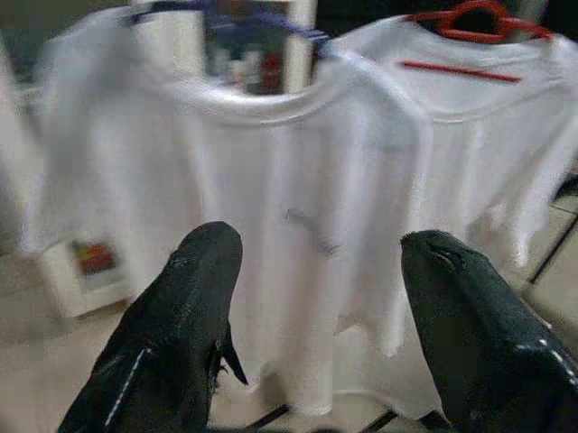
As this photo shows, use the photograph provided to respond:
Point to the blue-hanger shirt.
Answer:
(271, 225)

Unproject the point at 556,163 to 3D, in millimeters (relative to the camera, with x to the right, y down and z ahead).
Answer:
(351, -69, 485)

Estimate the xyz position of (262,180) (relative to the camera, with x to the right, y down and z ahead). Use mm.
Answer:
(-28, -32, 343)

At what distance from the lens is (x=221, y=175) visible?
13.64 inches

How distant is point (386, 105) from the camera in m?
0.285

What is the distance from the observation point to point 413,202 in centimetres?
32.2

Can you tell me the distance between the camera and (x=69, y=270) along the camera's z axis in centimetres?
89.7

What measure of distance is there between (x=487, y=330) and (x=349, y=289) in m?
0.356

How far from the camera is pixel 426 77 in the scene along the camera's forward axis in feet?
1.488

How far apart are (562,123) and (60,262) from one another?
101.3cm

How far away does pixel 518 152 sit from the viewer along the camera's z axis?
493 mm

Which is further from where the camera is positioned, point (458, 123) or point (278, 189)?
point (458, 123)

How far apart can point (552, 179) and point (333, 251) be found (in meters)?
0.341

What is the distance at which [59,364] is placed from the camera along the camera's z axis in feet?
2.911

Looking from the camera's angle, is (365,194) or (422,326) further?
(365,194)

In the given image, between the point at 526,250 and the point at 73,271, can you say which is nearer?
the point at 526,250

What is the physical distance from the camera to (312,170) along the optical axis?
33.1cm

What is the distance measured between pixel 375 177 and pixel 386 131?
43 millimetres
